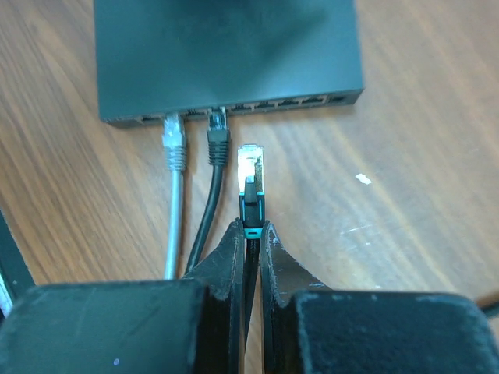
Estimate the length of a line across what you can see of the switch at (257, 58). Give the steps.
True size ~ 15.8 cm
Edge pixels: (96, 63), (360, 55)
Size in pixels = sqrt((360 - 96)**2 + (63 - 55)**2) = 264 px
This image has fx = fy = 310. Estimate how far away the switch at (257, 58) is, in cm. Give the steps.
Distance from the camera = focal length * true size / size in pixels = 310 * 15.8 / 264 = 18.6 cm
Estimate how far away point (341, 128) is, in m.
0.196
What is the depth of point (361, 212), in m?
0.192
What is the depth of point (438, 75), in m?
0.192
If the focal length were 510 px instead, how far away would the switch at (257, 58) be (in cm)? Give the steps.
Distance from the camera = focal length * true size / size in pixels = 510 * 15.8 / 264 = 30.5 cm
